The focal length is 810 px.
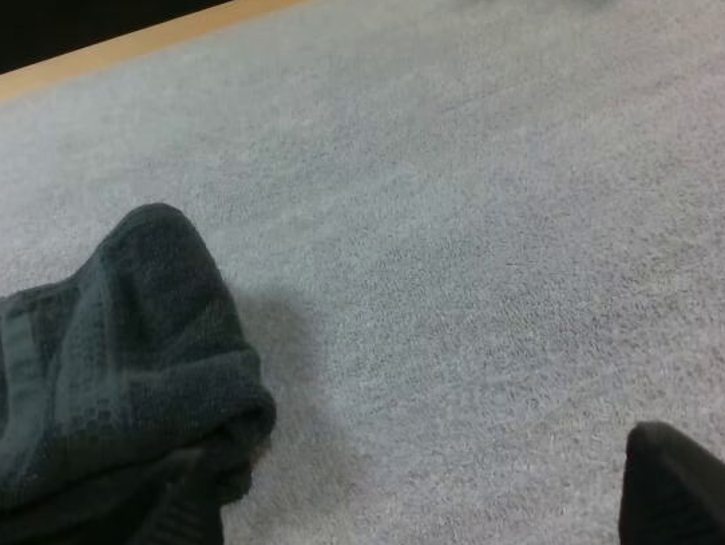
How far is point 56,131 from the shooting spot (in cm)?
56.4

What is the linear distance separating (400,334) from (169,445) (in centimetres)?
11.7

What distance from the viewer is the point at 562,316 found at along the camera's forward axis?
14.52 inches

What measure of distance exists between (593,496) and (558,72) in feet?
0.948

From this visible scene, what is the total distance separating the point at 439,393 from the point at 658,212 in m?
0.149

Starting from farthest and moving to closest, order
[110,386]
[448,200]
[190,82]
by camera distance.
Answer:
[190,82] → [448,200] → [110,386]

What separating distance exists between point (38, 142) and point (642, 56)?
0.394 metres

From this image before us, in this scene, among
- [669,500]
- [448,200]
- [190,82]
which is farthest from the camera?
[190,82]

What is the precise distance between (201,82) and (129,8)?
16.8 cm

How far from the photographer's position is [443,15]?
22.80 inches

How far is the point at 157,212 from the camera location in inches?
14.71

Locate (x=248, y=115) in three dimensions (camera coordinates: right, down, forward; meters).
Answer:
(-0.074, -0.101, 0.535)

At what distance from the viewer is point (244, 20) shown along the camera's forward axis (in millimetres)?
628

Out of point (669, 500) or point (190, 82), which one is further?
point (190, 82)

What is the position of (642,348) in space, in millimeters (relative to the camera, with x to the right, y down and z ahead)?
(120, 33, 348)

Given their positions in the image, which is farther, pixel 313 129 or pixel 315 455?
pixel 313 129

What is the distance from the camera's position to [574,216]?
0.413 metres

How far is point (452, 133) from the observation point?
0.481 metres

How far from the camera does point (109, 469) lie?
324mm

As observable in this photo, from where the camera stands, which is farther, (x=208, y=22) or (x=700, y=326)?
(x=208, y=22)

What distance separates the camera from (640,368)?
341 mm

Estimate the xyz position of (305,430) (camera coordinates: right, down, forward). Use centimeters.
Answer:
(-2.5, 6.9, 35.2)

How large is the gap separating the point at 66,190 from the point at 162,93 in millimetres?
105
